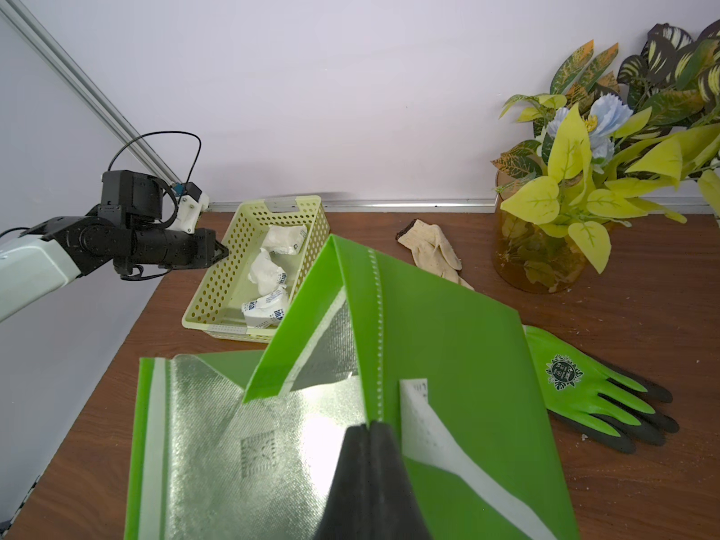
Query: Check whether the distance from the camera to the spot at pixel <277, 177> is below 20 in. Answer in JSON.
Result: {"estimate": false}
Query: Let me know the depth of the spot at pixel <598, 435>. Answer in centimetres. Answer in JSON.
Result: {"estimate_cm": 38.0}
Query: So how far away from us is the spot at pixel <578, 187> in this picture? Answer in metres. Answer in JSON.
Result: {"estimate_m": 0.316}
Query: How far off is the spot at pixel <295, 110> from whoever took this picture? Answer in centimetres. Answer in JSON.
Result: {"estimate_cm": 56.3}
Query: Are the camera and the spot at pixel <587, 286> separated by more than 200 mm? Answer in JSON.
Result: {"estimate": true}
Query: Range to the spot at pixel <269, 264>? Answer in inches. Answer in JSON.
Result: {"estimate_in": 25.5}
